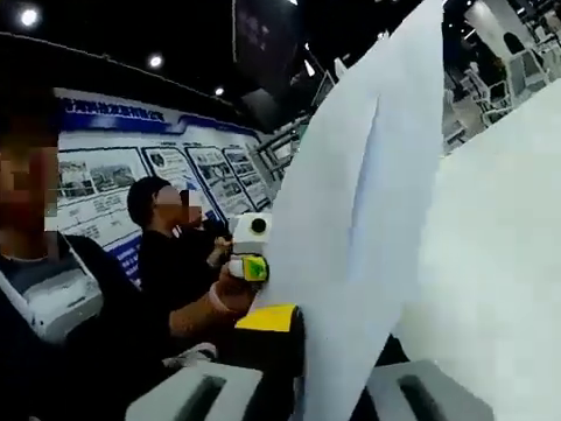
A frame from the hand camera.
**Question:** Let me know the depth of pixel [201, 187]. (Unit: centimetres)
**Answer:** 270.6

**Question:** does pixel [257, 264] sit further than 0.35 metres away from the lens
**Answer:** No.

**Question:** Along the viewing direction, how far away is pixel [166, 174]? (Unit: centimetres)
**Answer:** 223.6

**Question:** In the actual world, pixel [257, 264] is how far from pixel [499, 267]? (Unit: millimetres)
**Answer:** 238

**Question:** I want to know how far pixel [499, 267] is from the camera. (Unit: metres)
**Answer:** 0.150

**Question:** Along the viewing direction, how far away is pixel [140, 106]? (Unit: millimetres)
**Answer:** 2274

